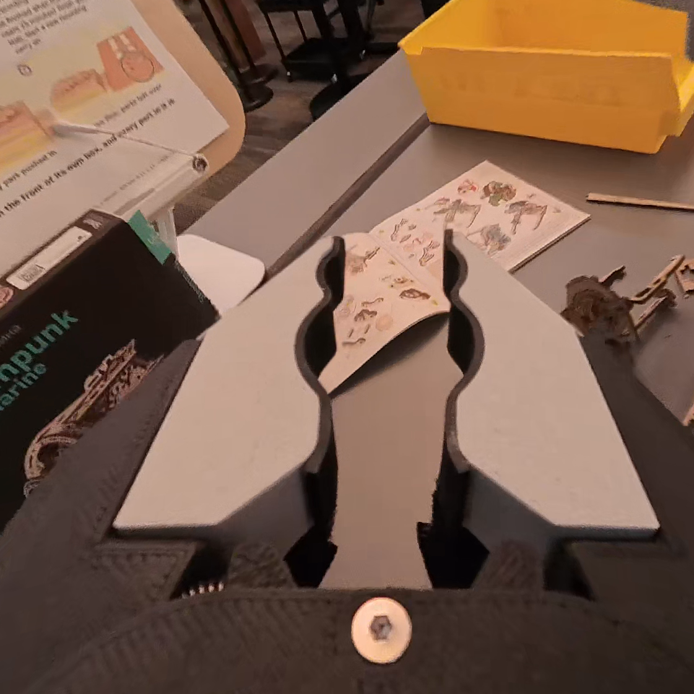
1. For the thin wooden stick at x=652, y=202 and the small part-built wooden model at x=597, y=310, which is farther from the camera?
The thin wooden stick
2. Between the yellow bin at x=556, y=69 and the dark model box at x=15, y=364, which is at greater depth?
The yellow bin
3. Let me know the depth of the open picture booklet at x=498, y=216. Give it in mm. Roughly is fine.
Approximately 443 mm
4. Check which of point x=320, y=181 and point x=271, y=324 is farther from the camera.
Point x=320, y=181
